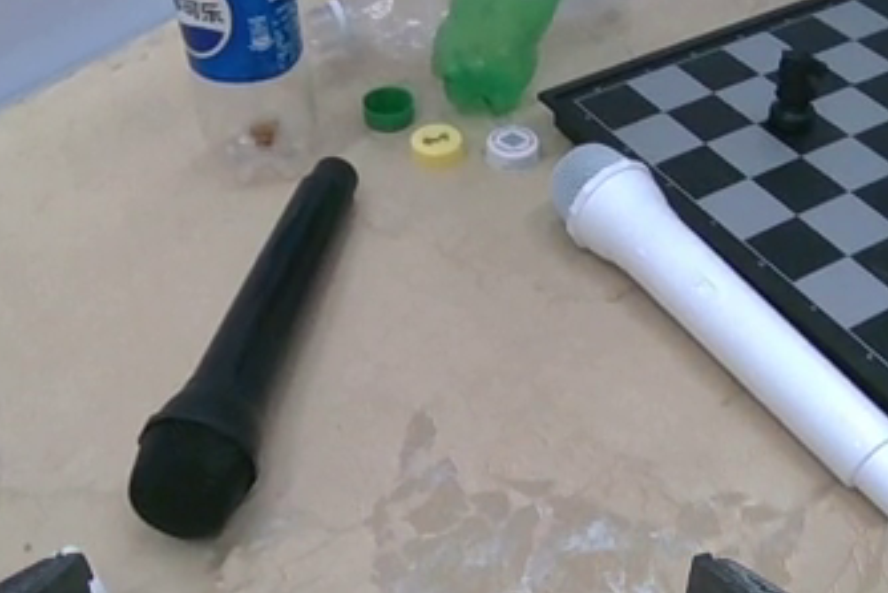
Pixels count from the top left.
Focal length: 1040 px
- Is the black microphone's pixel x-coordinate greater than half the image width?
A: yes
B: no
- B
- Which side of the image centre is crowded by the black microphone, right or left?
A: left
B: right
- A
